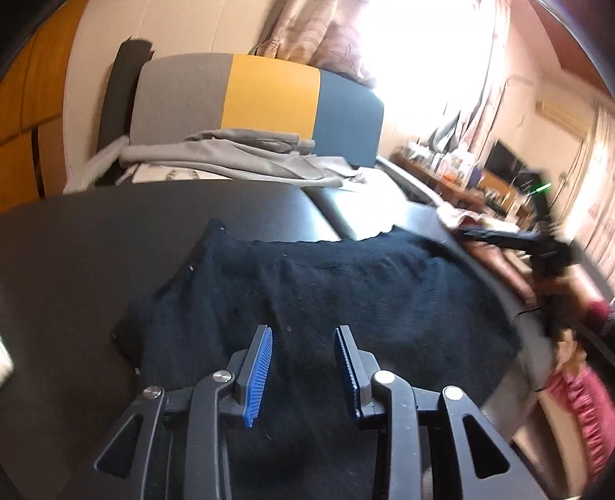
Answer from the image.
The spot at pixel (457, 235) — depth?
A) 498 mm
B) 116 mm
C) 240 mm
A

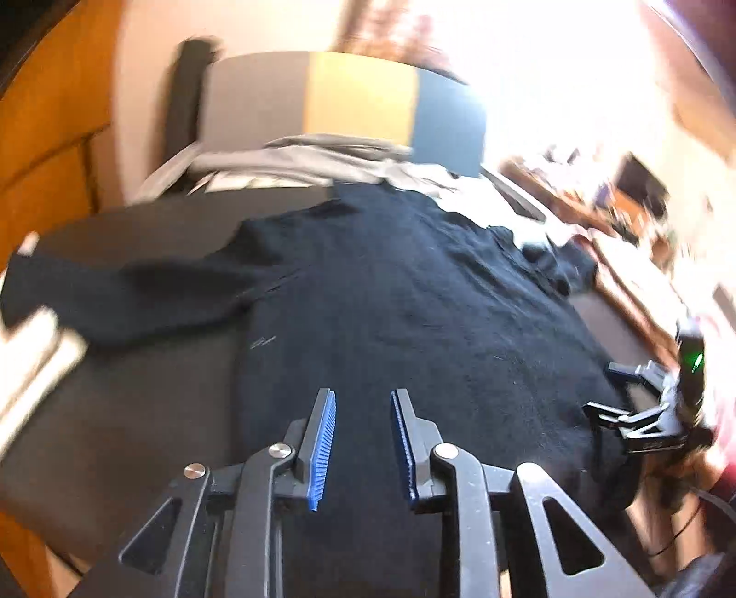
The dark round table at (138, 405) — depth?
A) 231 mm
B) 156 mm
B

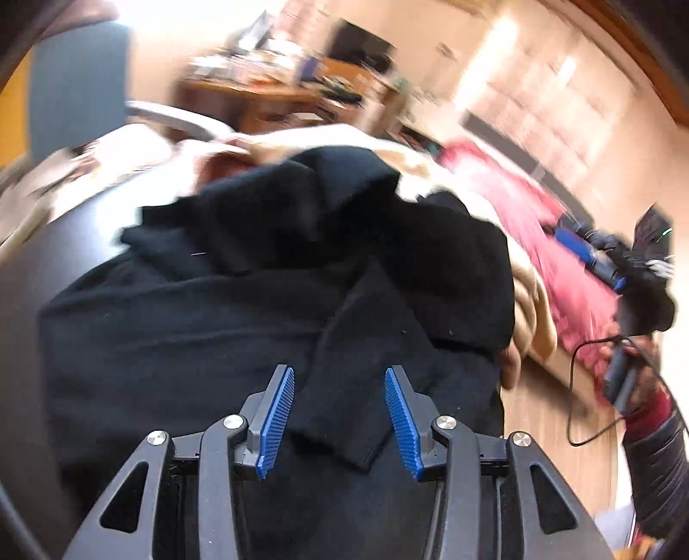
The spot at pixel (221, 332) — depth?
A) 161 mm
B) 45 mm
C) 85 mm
A

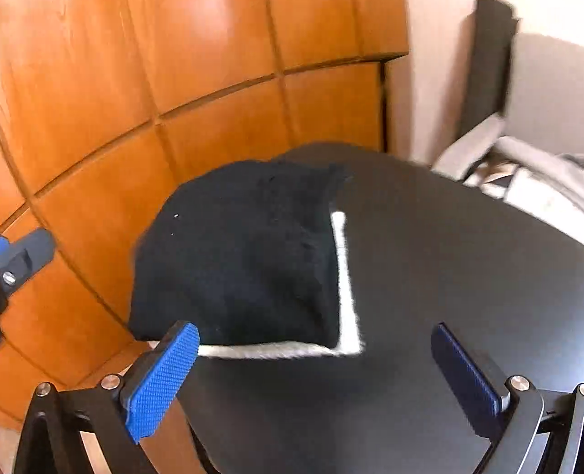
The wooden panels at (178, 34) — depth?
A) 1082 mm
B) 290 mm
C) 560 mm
C

